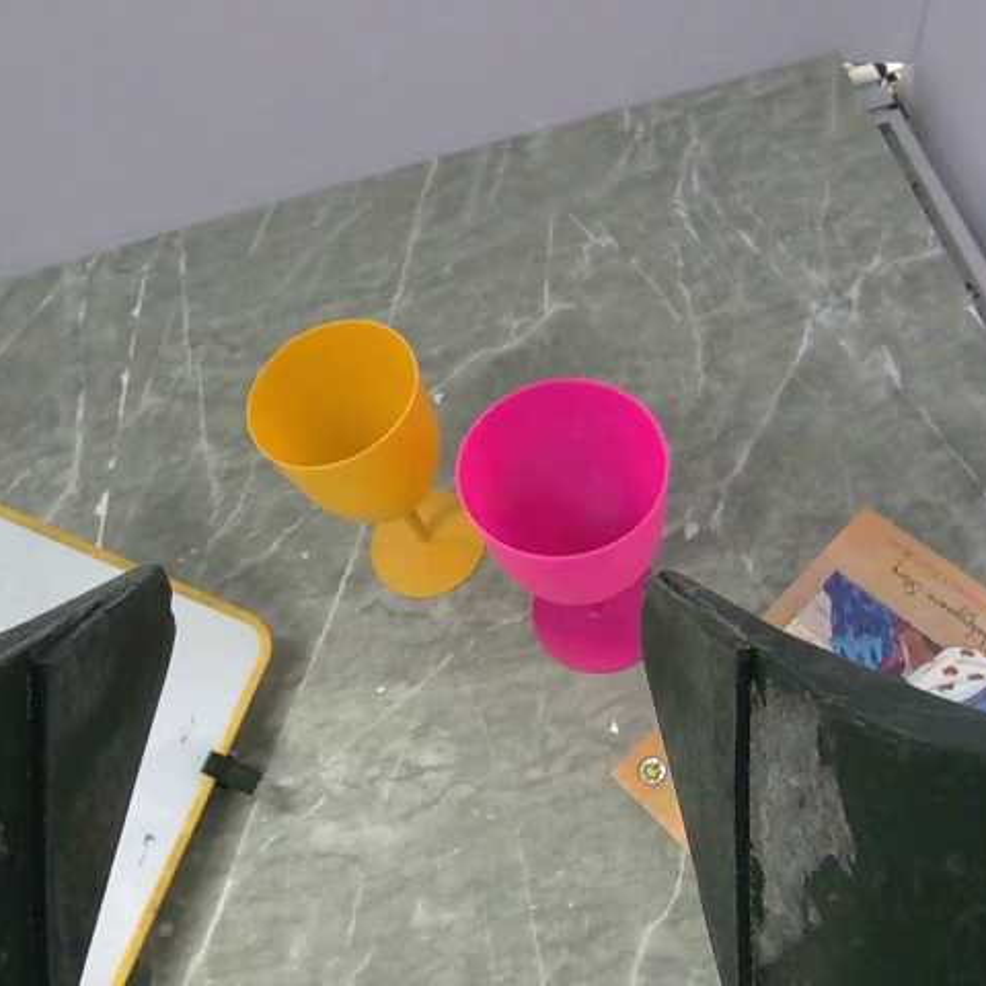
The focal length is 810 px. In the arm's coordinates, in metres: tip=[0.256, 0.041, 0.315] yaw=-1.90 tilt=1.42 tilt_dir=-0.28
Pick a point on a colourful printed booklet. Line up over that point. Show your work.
Colourful printed booklet: at (876, 600)
Going straight down, the gripper lands at: (599, 817)
Gap right in the image: about 0.151 m
Gap up in the image: about 0.097 m
Image right, in the arm's axes = (cos(yaw), sin(yaw)) = (cos(-1.90), sin(-1.90)) = (-0.323, -0.946)
Image up, in the arm's axes = (-sin(yaw), cos(yaw)) = (0.946, -0.323)
Move = gap right * image right + gap up * image up = 0.151 * (-0.323, -0.946) + 0.097 * (0.946, -0.323) = (0.043, -0.174) m
New position = tip + move = (0.256, 0.041) + (0.043, -0.174) = (0.299, -0.133) m
Length of the move = sqrt(0.043^2 + (-0.174)^2) = 0.179 m
Lined up before the move (within 0.02 m)? 0.179 >= 0.02, so no
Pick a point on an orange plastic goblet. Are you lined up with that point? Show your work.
Orange plastic goblet: at (342, 409)
Going straight down, the gripper lands at: (599, 817)
Gap right in the image: about -0.103 m
Gap up in the image: about 0.188 m
Image right, in the arm's axes = (cos(yaw), sin(yaw)) = (cos(-1.90), sin(-1.90)) = (-0.323, -0.946)
Image up, in the arm's axes = (-sin(yaw), cos(yaw)) = (0.946, -0.323)
Move = gap right * image right + gap up * image up = -0.103 * (-0.323, -0.946) + 0.188 * (0.946, -0.323) = (0.211, 0.037) m
New position = tip + move = (0.256, 0.041) + (0.211, 0.037) = (0.467, 0.078) m
Length of the move = sqrt(0.211^2 + 0.037^2) = 0.214 m
Lined up (within 0.02 m)? 0.214 >= 0.02, so no
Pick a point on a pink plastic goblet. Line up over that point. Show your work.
Pink plastic goblet: at (565, 463)
Going straight down, the gripper lands at: (599, 817)
Gap right in the image: about 0.010 m (as if seen from straight overhead; perspective puts the point's pixel left of the landing spot)
Gap up in the image: about 0.135 m
Image right, in the arm's axes = (cos(yaw), sin(yaw)) = (cos(-1.90), sin(-1.90)) = (-0.323, -0.946)
Image up, in the arm's axes = (-sin(yaw), cos(yaw)) = (0.946, -0.323)
Move = gap right * image right + gap up * image up = 0.010 * (-0.323, -0.946) + 0.135 * (0.946, -0.323) = (0.124, -0.053) m
New position = tip + move = (0.256, 0.041) + (0.124, -0.053) = (0.380, -0.012) m
Length of the move = sqrt(0.124^2 + (-0.053)^2) = 0.135 m
Lined up before the move (within 0.02 m)? 0.135 >= 0.02, so no
